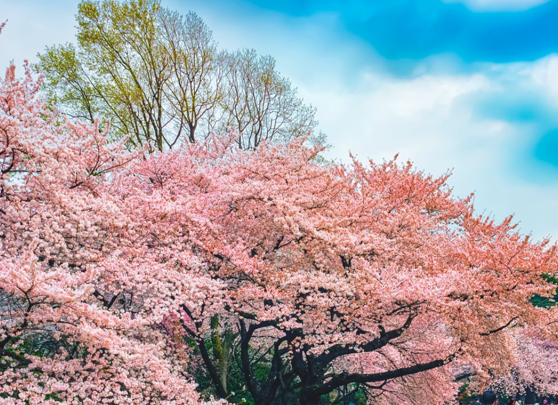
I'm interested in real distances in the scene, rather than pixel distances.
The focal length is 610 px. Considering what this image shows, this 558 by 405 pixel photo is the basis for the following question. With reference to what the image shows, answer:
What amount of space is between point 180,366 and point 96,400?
362 cm

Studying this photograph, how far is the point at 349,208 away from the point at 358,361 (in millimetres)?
8694

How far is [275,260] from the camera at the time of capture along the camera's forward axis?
20391 mm

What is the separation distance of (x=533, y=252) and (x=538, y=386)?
2624 centimetres

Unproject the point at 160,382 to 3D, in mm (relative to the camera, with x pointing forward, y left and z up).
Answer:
(13854, 2668, -4059)

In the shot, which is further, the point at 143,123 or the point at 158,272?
the point at 143,123

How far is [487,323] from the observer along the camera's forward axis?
18885 mm

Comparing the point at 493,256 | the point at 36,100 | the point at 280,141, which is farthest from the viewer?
the point at 280,141

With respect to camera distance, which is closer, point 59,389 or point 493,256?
point 59,389

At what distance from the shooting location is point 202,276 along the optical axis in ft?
56.7

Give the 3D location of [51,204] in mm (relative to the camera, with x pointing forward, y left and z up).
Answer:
(14651, 5241, -51)

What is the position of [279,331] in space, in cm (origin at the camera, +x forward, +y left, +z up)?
(2234, 0, -474)

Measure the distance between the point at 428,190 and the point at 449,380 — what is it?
8337 mm

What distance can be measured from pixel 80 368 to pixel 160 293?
2.61 meters

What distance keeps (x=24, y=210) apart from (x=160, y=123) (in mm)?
13287

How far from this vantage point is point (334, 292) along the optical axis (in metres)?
18.0

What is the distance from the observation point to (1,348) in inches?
512

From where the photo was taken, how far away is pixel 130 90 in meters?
26.8

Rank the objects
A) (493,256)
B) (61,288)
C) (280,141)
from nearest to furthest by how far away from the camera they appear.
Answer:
(61,288), (493,256), (280,141)

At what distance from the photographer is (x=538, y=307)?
17935 millimetres

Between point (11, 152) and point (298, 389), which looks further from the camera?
point (298, 389)

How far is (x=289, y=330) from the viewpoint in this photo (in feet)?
64.2

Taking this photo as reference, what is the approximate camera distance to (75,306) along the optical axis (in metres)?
12.6
